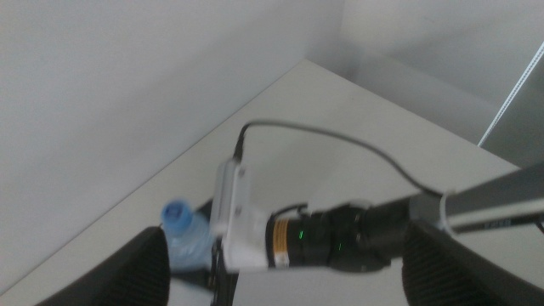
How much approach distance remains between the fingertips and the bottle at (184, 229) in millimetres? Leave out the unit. 261
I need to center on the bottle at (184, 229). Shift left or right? left
